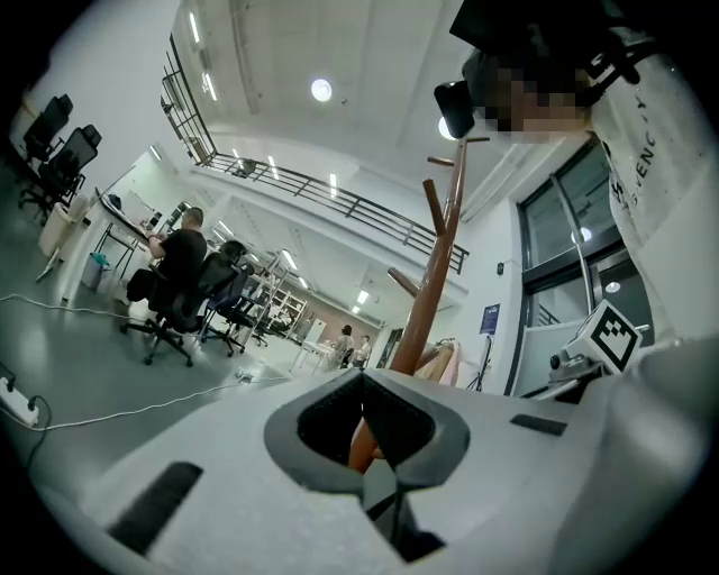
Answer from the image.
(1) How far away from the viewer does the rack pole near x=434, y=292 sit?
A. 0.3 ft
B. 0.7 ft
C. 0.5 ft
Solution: B
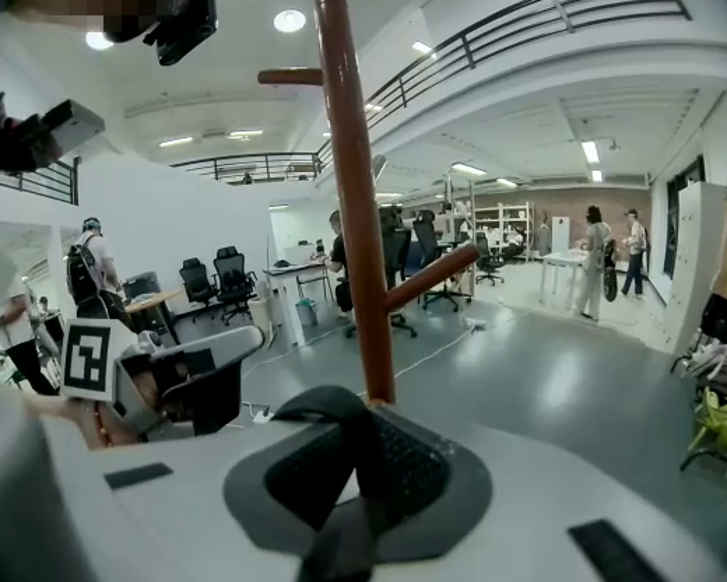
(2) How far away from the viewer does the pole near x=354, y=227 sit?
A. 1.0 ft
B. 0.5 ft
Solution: B
